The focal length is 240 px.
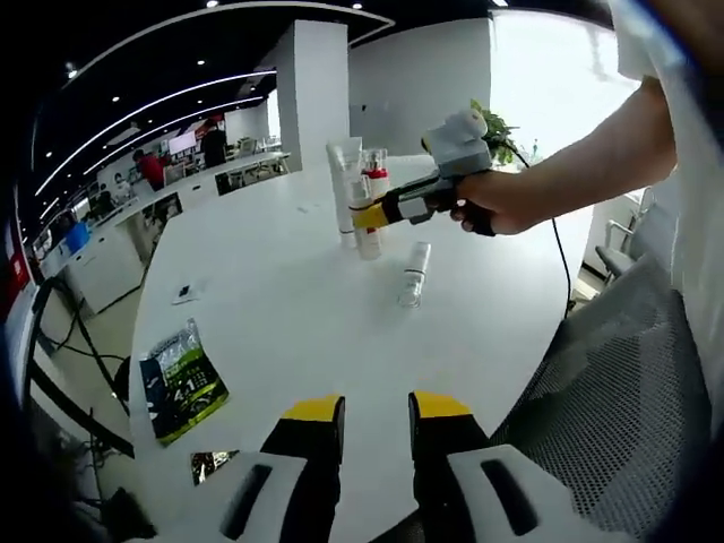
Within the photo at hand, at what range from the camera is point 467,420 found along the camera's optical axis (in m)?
0.079

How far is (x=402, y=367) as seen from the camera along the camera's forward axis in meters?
0.223

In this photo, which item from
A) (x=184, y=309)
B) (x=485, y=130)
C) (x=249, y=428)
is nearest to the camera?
(x=249, y=428)

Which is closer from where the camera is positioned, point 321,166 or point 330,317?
point 330,317

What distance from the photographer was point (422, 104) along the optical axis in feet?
7.397

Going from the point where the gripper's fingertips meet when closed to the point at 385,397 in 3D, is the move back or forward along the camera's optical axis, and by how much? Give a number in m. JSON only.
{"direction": "forward", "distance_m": 0.073}

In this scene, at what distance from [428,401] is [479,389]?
132mm

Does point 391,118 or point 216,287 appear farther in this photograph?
point 391,118

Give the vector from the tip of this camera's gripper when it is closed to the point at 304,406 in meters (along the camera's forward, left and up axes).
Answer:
(-0.031, 0.028, -0.003)

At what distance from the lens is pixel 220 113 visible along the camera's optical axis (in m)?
3.566

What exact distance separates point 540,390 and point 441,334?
0.129 meters

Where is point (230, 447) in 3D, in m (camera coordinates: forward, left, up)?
(0.146, 0.126, -0.142)

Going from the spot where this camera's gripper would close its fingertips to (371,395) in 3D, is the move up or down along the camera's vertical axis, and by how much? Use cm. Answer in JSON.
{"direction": "down", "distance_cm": 4.8}

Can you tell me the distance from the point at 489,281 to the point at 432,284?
0.090m

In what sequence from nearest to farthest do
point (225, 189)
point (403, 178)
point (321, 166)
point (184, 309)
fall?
1. point (184, 309)
2. point (403, 178)
3. point (321, 166)
4. point (225, 189)

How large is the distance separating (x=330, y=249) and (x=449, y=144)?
0.857 ft

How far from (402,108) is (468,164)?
3.122 meters

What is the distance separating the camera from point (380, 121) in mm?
2780

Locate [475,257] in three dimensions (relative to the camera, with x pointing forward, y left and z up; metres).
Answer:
(0.377, -0.173, 0.048)

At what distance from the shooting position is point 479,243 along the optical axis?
1.363 feet

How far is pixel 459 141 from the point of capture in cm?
21.0

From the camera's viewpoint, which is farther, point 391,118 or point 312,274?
point 391,118

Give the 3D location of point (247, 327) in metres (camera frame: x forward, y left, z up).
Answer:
(0.263, 0.155, -0.052)

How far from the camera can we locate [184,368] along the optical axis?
20.4 centimetres

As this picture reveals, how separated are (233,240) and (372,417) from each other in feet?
1.542

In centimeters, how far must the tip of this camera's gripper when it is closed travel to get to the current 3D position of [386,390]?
9.1

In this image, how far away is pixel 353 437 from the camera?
0.167m
